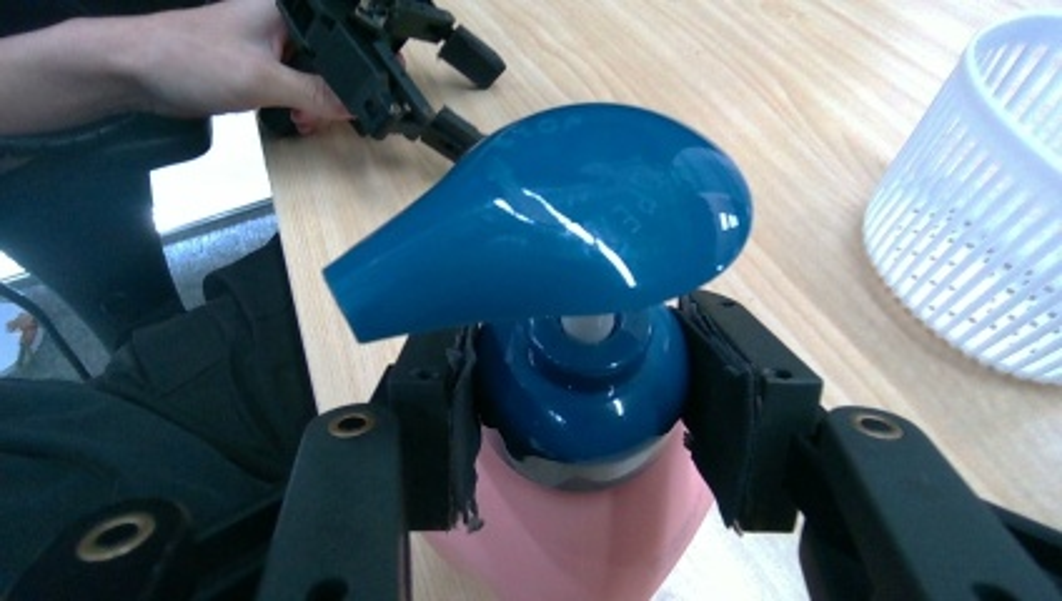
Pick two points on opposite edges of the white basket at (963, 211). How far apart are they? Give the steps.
Real size ~ 11.9 cm
Opposite edges: (963, 56), (963, 349)
Size in pixels = 349 - 56 = 293 px
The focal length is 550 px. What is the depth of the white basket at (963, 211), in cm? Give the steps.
Depth = focal length * real size / size in pixels = 550 * 11.9 / 293 = 22.3 cm
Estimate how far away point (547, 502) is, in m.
0.094
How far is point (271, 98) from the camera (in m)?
0.286
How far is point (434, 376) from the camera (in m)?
0.073
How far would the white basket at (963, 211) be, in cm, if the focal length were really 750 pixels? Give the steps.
Depth = focal length * real size / size in pixels = 750 * 11.9 / 293 = 30.5 cm
